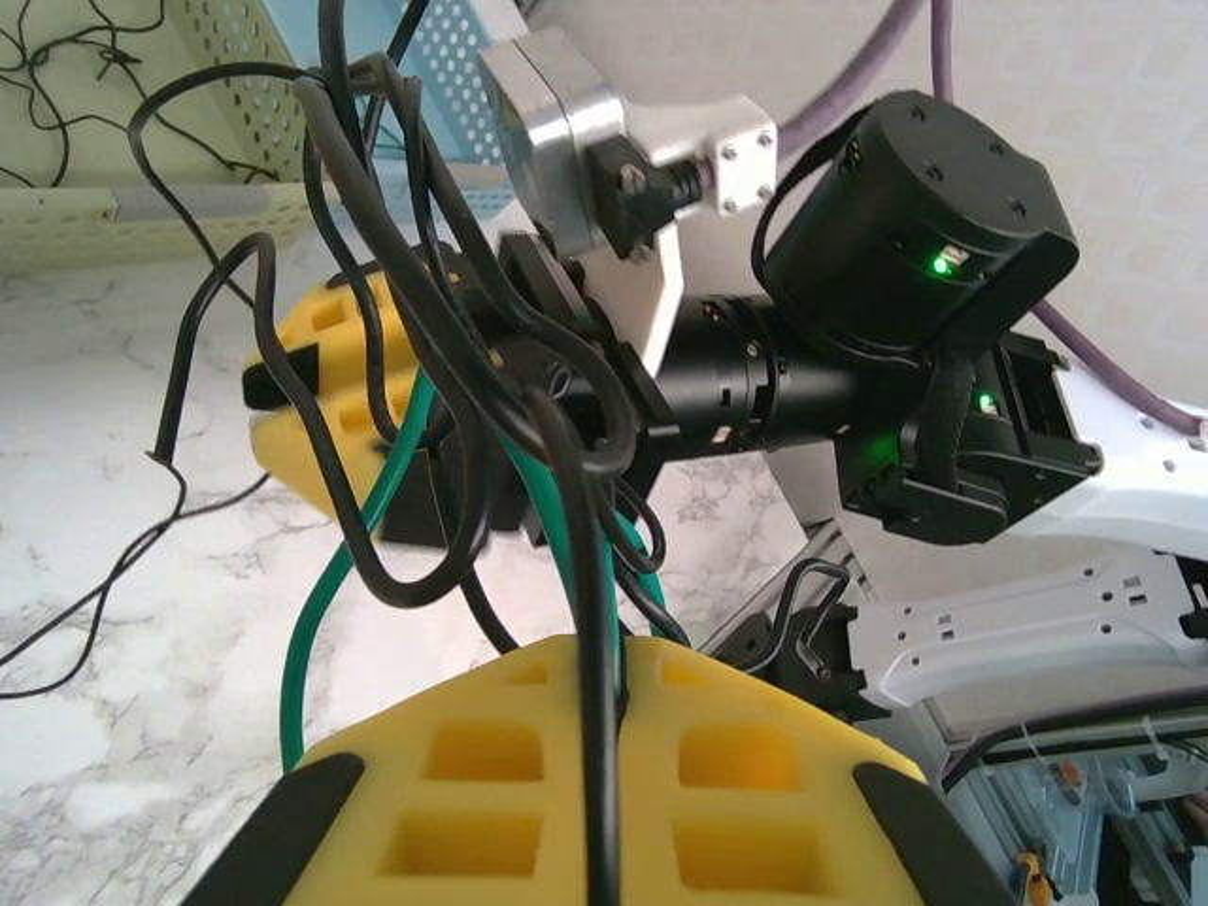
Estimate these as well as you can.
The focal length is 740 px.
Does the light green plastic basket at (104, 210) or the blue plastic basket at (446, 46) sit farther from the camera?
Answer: The blue plastic basket.
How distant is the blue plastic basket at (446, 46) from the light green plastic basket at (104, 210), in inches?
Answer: 15.4 inches.
